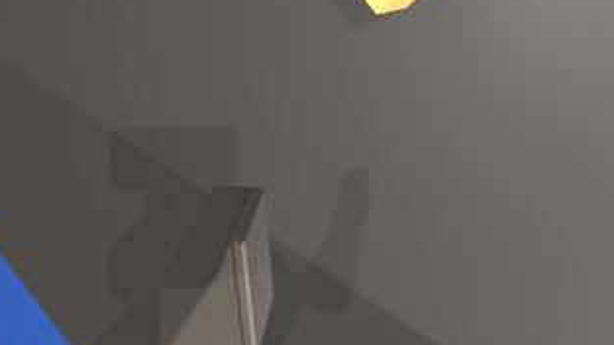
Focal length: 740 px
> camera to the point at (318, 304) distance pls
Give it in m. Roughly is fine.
0.44 m
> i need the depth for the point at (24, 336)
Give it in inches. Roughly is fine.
68 in
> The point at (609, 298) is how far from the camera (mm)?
372 mm
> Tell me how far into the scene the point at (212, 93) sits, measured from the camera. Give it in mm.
435 mm
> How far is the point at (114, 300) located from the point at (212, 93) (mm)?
165 mm
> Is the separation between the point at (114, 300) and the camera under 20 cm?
no
